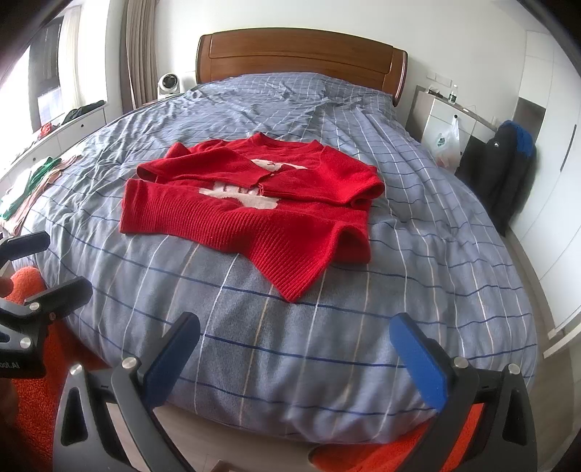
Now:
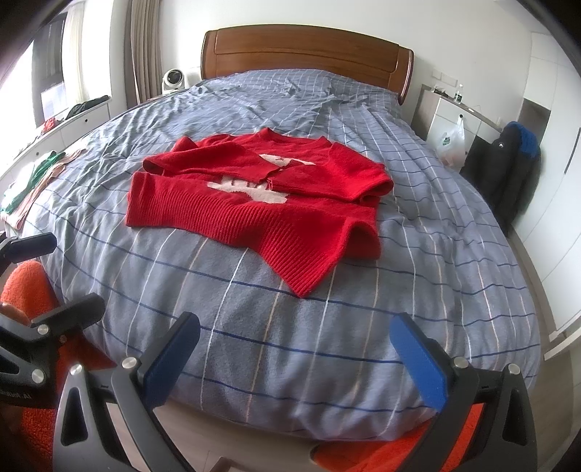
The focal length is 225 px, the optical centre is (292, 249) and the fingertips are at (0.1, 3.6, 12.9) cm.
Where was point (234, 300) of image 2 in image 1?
[224, 305]
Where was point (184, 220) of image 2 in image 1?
[176, 227]
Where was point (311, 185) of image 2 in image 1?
[302, 190]
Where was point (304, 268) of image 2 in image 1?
[293, 272]
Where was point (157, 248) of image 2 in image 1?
[150, 254]
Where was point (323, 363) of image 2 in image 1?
[314, 367]
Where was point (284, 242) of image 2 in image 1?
[274, 247]
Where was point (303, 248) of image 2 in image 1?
[293, 253]
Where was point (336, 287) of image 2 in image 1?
[326, 291]
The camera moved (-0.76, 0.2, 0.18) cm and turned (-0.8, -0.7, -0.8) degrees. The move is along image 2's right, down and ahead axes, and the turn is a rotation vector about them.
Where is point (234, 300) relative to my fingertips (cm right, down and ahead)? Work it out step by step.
In image 1: (224, 305)
Lens distortion: small
Corrected for the turn = (224, 305) rotated by (0.8, 0.7, 0.8) degrees = (226, 301)
Parallax in x = 226 - 234 = -8 px, too small to triangulate
Depth ≈ 20.4 cm
Right of the camera ≈ -5.6 cm
Down from the camera ≈ 4.7 cm
From the fingertips = (right, down, depth) - fingertips = (-5.6, 4.7, 20.4) - (0.1, 3.6, 12.9) = (-5.7, 1.1, 7.5) cm
Between the fingers? no
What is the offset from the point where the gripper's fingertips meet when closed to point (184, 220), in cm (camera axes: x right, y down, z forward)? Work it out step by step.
In image 1: (176, 227)
Lens distortion: too large to triangulate
Depth ≈ 24.4 cm
Right of the camera ≈ -12.9 cm
Down from the camera ≈ -3.5 cm
From the fingertips = (right, down, depth) - fingertips = (-12.9, -3.5, 24.4) - (0.1, 3.6, 12.9) = (-13.0, -7.1, 11.5) cm
Between the fingers? no
